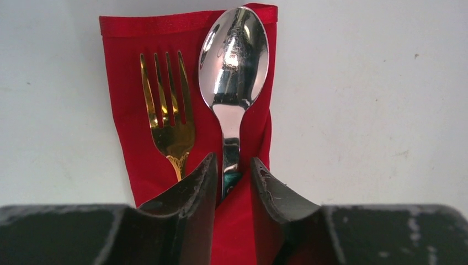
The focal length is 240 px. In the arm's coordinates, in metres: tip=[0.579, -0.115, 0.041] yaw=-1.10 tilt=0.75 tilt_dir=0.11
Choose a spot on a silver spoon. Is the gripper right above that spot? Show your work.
Silver spoon: at (234, 61)
Spot straight below the gripper: (229, 159)
Gap right in the image ~ 0.000 m
Gap up in the image ~ 0.060 m
Image right, in the arm's axes = (cos(yaw), sin(yaw)) = (cos(-1.10), sin(-1.10)) = (0.454, -0.891)
Image up, in the arm's axes = (-sin(yaw), cos(yaw)) = (0.891, 0.454)
Move = gap right * image right + gap up * image up = 0.000 * (0.454, -0.891) + 0.060 * (0.891, 0.454) = (0.053, 0.027) m
Target = tip + move = (0.579, -0.115) + (0.053, 0.027) = (0.632, -0.088) m
Length of the move = sqrt(0.053**2 + 0.027**2) = 0.059 m
Lined up (within 0.02 m)? 0.059 >= 0.02, so no
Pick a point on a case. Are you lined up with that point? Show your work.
Case: at (129, 88)
Spot straight below the gripper: (229, 159)
Gap right in the image ~ -0.058 m
Gap up in the image ~ 0.045 m
Image right, in the arm's axes = (cos(yaw), sin(yaw)) = (cos(-1.10), sin(-1.10)) = (0.454, -0.891)
Image up, in the arm's axes = (-sin(yaw), cos(yaw)) = (0.891, 0.454)
Move = gap right * image right + gap up * image up = -0.058 * (0.454, -0.891) + 0.045 * (0.891, 0.454) = (0.014, 0.072) m
Target = tip + move = (0.579, -0.115) + (0.014, 0.072) = (0.593, -0.043) m
Length of the move = sqrt(0.014**2 + 0.072**2) = 0.073 m
Lined up (within 0.02 m)? 0.073 >= 0.02, so no
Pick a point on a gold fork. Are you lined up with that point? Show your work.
Gold fork: at (168, 116)
Spot straight below the gripper: (229, 159)
Gap right in the image ~ -0.036 m
Gap up in the image ~ 0.028 m
Image right, in the arm's axes = (cos(yaw), sin(yaw)) = (cos(-1.10), sin(-1.10)) = (0.454, -0.891)
Image up, in the arm's axes = (-sin(yaw), cos(yaw)) = (0.891, 0.454)
Move = gap right * image right + gap up * image up = -0.036 * (0.454, -0.891) + 0.028 * (0.891, 0.454) = (0.009, 0.045) m
Target = tip + move = (0.579, -0.115) + (0.009, 0.045) = (0.588, -0.070) m
Length of the move = sqrt(0.009**2 + 0.045**2) = 0.046 m
Lined up (within 0.02 m)? 0.046 >= 0.02, so no
